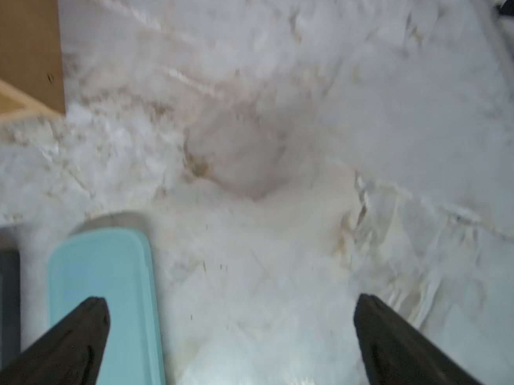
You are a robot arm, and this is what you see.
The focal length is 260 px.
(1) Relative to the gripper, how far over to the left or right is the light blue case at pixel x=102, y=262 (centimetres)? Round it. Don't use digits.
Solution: Ten centimetres left.
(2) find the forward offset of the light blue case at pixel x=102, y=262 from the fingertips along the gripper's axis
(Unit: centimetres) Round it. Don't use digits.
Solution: Eight centimetres.
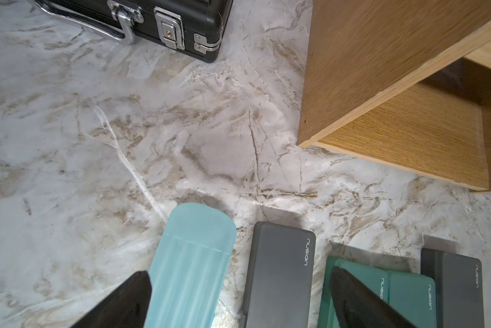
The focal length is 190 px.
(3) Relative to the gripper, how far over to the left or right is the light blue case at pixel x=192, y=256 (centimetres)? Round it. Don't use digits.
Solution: Five centimetres left.
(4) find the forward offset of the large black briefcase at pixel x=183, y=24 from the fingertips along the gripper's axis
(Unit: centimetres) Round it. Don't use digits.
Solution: Eighteen centimetres.
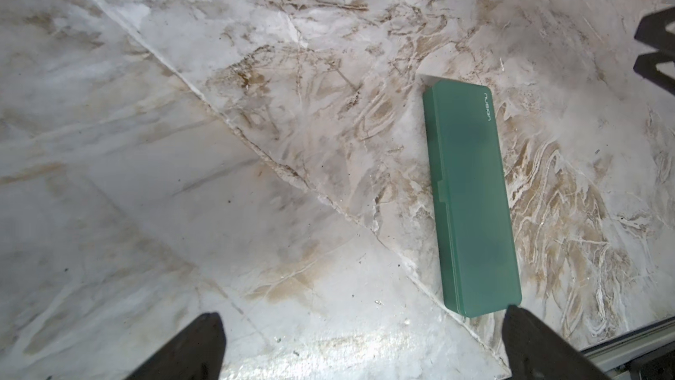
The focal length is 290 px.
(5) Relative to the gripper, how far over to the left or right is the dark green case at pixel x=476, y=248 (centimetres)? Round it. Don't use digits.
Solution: Ten centimetres right.
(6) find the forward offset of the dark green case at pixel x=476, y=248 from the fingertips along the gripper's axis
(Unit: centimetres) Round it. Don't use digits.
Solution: Thirteen centimetres.
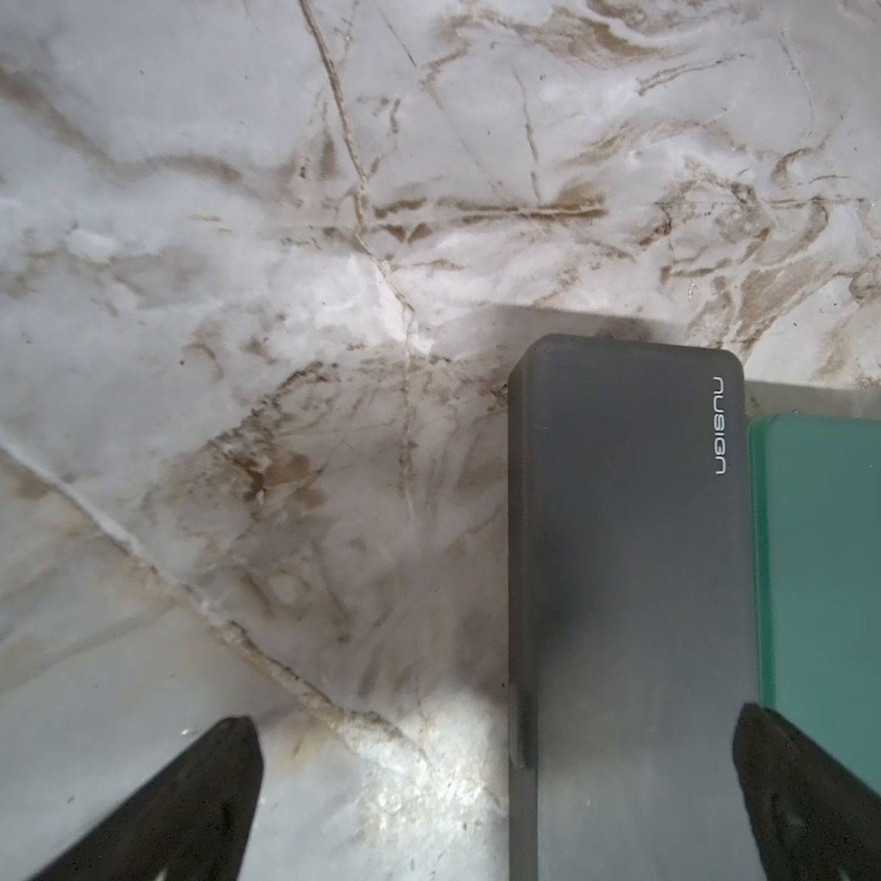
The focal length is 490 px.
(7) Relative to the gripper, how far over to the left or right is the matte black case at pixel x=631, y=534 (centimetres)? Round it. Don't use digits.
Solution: Four centimetres right.
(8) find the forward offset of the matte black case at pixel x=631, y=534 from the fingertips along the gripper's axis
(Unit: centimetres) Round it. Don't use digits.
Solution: Five centimetres.
